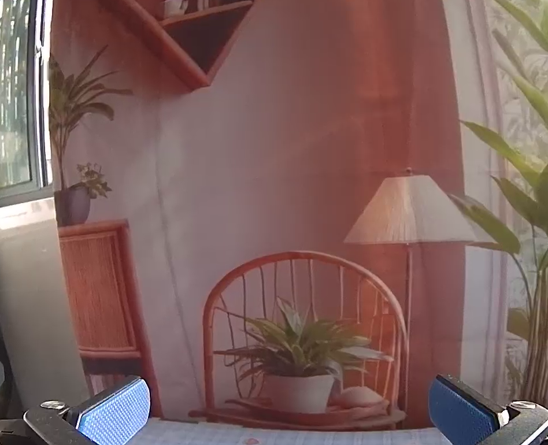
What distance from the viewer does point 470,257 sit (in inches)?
29.58

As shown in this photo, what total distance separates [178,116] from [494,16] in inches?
25.57

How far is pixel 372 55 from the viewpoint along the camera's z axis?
2.440ft

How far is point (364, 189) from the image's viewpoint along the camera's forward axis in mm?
773

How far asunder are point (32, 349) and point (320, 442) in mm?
1256

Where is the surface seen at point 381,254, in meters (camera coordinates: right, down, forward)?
(0.198, 0.057, 0.780)

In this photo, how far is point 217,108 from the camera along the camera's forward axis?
31.92 inches

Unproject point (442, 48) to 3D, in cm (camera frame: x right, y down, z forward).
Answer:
(30.6, -33.2, 71.9)

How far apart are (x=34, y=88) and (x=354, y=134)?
4.642ft

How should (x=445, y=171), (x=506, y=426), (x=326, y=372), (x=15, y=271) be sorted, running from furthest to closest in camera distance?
(x=15, y=271)
(x=326, y=372)
(x=445, y=171)
(x=506, y=426)

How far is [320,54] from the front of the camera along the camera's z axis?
0.76 meters

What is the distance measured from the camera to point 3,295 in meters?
1.43

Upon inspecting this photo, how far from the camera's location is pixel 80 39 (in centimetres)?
85.9

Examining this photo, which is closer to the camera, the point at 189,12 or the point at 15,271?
the point at 189,12

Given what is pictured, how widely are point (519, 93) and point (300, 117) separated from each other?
1.386 feet

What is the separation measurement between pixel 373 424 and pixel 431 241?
40.2 centimetres

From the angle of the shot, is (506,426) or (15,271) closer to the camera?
(506,426)

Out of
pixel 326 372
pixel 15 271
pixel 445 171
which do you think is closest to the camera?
pixel 445 171

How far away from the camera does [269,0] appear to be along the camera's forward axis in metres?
0.77

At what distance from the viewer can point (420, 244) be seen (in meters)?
0.77

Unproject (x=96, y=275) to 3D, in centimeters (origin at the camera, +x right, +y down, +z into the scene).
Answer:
(-39.3, 10.8, 89.6)

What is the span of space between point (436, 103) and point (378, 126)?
0.391ft

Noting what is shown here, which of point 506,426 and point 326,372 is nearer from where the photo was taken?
point 506,426
